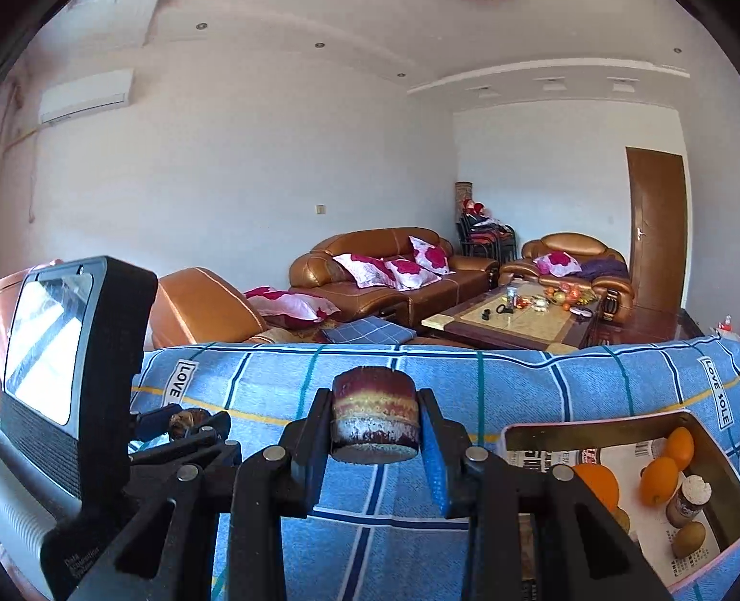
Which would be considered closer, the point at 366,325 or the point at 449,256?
the point at 366,325

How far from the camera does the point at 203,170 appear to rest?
1843 millimetres

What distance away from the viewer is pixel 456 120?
155.47 inches

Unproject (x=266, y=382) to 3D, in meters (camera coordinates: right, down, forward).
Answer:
(-0.101, 0.079, 0.269)

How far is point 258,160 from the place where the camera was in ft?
7.04

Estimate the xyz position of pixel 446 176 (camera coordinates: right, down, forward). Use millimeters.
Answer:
(1095, -1813, 3932)

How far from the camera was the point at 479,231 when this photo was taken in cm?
360.8

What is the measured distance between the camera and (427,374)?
250 mm

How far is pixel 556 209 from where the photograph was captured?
329.5 centimetres

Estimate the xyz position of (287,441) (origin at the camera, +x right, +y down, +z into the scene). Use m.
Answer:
(-0.026, 0.044, 0.083)

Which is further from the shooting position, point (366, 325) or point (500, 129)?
point (500, 129)

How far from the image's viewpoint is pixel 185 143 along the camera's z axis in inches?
66.72

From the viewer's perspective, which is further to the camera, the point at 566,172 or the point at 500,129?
the point at 500,129

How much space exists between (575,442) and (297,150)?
278.2cm

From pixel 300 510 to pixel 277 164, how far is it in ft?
8.72

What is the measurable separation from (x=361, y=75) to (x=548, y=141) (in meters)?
2.62

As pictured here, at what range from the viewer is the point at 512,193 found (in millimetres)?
3671

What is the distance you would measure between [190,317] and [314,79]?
273.9 cm

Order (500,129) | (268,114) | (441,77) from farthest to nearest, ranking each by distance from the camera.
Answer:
(500,129) > (441,77) > (268,114)

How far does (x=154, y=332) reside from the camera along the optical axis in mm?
1395

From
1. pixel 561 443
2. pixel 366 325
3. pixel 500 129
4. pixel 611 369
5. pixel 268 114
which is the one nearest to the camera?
pixel 561 443

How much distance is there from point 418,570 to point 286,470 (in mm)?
131

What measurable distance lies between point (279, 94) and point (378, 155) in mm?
1325
